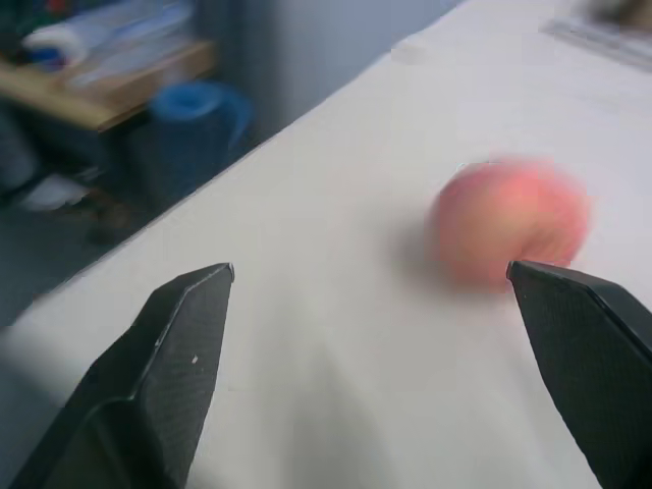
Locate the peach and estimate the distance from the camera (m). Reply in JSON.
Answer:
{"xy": [510, 219], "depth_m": 0.170}

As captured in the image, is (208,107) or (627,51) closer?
(627,51)

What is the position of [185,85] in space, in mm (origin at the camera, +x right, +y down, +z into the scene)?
(-308, -356, 878)

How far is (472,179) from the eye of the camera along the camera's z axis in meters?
0.19

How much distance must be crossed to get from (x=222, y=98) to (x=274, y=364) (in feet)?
2.63

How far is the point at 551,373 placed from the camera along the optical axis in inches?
3.31

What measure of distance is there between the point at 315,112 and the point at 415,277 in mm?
180

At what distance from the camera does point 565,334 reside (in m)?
0.08

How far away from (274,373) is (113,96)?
0.89m

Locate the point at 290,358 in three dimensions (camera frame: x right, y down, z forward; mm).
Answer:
(-14, 47, 166)

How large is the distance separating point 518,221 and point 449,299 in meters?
0.05

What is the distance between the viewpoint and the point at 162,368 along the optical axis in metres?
0.06

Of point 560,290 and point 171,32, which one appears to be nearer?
point 560,290

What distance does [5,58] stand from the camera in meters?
0.92

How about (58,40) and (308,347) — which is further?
(58,40)

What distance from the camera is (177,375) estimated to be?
0.222 feet

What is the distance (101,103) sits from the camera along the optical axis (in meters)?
0.85

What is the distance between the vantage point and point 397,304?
0.19 meters
